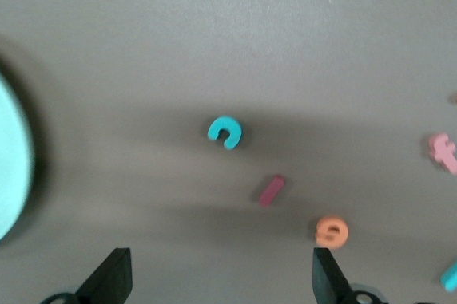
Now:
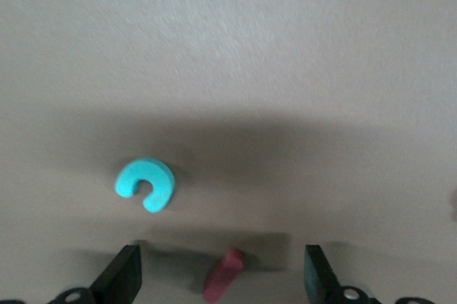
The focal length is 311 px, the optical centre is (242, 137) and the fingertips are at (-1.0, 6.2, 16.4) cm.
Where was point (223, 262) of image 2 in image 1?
[271, 182]
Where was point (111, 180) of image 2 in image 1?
[205, 130]
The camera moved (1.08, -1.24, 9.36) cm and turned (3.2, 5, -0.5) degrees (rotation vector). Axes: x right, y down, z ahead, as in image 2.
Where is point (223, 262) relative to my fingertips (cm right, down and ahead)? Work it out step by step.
In image 1: (271, 182)
Lens distortion: small
Corrected for the turn = (271, 182) rotated by (-3.2, -5, 0.5) degrees = (243, 200)
Parallax in y = 200 - 262 = -62 px
Pixels from centre = 200 - 137 = 63 px
Depth = (focal length * move down - pixels from centre * move ahead) / parallax = (311 * (-1.24) - 63 * 9.36) / (-62) = (-385.64 - 589.68) / (-62) = -975.32 / (-62) = 15.7 cm
Right of the camera = (x - centre x) * depth / focal length = (223 - 242) * 15.7 / 311 = -1.0 cm
Down from the camera = (y - centre y) * depth / focal length = (262 - 137) * 15.7 / 311 = 6.3 cm
Offset = (right, down, depth) - fingertips = (-1.0, 6.3, 15.7) - (-1.0, 6.2, 16.4) = (0.0, 0.1, -0.7) cm
Would the fingertips close on that exact spot? yes
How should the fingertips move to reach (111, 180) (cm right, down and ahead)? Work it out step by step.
In image 1: (205, 130)
Lens distortion: small
Corrected for the turn = (205, 130) rotated by (-3.2, -5, 0.5) degrees = (177, 147)
Parallax in x = 177 - 111 = 66 px
Pixels from centre = 177 - 242 = -65 px
Depth = (focal length * move right - pixels from centre * move ahead) / parallax = (311 * 1.08 - (-65) * 9.36) / 66 = (335.88 - (-608.4)) / 66 = 944.28 / 66 = 14.3 cm
Right of the camera = (x - centre x) * depth / focal length = (111 - 242) * 14.3 / 311 = -6.0 cm
Down from the camera = (y - centre y) * depth / focal length = (180 - 137) * 14.3 / 311 = 2.0 cm
Offset = (right, down, depth) - fingertips = (-6.0, 2.0, 14.3) - (-1.0, 6.2, 16.4) = (-5.0, -4.2, -2.1) cm
Would the fingertips close on that exact spot? no
